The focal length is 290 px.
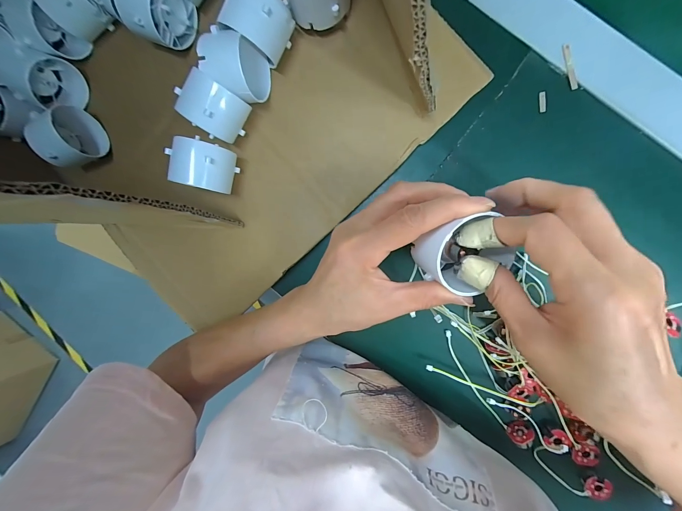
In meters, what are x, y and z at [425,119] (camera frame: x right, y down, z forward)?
(0.069, -0.111, 0.236)

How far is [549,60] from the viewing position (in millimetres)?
219

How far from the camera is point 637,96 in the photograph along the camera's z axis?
0.687 ft

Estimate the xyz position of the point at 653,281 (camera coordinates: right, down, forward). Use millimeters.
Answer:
(128, 11, 118)

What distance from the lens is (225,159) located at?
9.37 inches

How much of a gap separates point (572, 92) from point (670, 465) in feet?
0.78

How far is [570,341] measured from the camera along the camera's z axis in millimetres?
128

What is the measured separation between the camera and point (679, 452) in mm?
129

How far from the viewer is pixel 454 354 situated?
262 mm

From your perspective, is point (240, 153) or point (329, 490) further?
point (240, 153)

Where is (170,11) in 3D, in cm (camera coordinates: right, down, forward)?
(-13.7, -19.7, 23.3)

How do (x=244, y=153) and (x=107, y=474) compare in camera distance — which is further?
(x=244, y=153)

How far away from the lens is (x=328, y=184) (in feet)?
0.84

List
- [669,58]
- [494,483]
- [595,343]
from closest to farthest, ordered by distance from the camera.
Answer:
[595,343] → [494,483] → [669,58]

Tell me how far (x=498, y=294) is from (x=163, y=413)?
0.730 ft

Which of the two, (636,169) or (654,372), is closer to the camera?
(654,372)

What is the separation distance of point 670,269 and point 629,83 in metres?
0.15

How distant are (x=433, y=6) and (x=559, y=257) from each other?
0.22 metres

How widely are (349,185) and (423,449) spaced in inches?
8.17

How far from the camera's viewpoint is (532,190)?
0.15m

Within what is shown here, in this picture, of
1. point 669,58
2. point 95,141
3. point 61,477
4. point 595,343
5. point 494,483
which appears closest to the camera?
point 595,343

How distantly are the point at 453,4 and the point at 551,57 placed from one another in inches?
3.33

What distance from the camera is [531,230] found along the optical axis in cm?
13.1
